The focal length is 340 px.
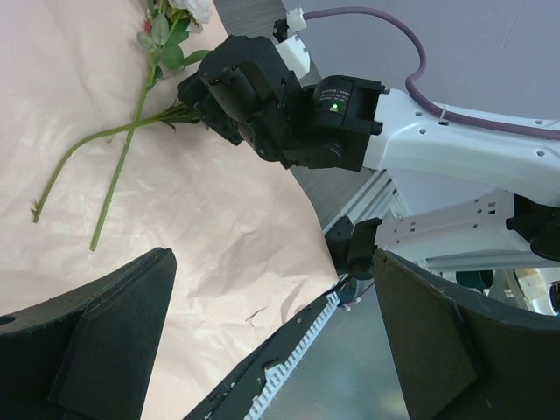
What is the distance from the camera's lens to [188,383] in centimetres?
41.8

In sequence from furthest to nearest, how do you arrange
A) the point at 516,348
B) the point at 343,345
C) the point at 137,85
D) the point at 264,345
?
the point at 343,345 > the point at 264,345 > the point at 137,85 > the point at 516,348

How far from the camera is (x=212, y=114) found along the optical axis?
1.375 ft

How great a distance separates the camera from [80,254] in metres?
0.388

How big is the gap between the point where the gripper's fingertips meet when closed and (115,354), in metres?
0.073

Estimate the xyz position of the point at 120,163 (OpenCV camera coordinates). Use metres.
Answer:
(-0.203, -0.062, 0.433)

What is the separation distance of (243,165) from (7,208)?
0.312 metres

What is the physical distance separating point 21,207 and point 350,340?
1.820 feet

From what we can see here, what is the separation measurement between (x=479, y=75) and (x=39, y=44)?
0.663 meters

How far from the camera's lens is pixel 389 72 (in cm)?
67.9

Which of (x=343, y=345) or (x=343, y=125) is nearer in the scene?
(x=343, y=125)

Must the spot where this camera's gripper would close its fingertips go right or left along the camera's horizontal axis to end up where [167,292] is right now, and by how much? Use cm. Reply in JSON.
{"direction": "left", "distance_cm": 4.2}

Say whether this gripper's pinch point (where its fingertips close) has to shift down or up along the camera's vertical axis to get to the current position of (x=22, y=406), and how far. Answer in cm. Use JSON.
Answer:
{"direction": "down", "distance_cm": 1.8}

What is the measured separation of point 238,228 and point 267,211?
64mm

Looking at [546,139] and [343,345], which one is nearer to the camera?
[546,139]

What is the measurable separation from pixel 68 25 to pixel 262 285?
0.423m

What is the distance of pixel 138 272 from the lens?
0.361ft

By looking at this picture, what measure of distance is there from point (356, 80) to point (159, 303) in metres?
0.279

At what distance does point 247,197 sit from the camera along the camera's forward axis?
0.550m

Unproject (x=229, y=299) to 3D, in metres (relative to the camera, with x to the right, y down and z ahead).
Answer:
(-0.072, 0.124, 0.486)

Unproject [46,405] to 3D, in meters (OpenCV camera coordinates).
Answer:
(-0.048, 0.040, 0.070)

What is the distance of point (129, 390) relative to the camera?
0.336 feet

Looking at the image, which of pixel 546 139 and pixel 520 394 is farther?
pixel 546 139

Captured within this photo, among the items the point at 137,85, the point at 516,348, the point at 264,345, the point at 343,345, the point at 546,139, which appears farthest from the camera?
the point at 343,345

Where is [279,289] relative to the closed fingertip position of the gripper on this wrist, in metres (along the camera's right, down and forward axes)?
(0.001, 0.099, 0.370)

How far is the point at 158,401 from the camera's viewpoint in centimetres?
39.2

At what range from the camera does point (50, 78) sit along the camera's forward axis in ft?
1.306
